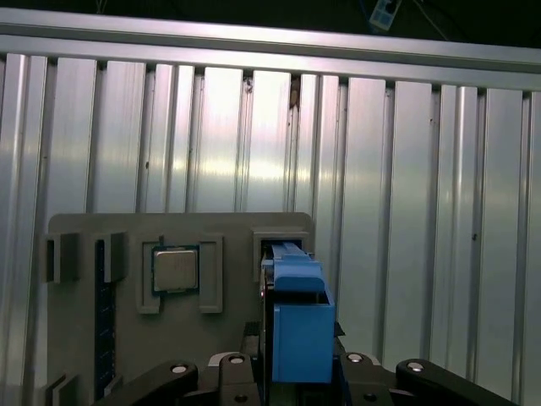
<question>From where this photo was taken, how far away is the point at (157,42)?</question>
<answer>roughly 27.9 centimeters</answer>
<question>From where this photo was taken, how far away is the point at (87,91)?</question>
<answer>roughly 27.3 centimeters</answer>
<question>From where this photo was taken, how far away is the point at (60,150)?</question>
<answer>roughly 27.0 centimeters</answer>
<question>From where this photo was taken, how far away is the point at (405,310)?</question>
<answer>roughly 27.6 centimeters</answer>
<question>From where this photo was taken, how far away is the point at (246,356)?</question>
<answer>roughly 11.3 centimeters</answer>
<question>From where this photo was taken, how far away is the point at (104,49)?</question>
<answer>roughly 27.3 centimeters</answer>
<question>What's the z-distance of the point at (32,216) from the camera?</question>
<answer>roughly 26.7 centimeters</answer>
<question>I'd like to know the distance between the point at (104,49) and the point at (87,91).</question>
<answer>roughly 3.8 centimeters</answer>
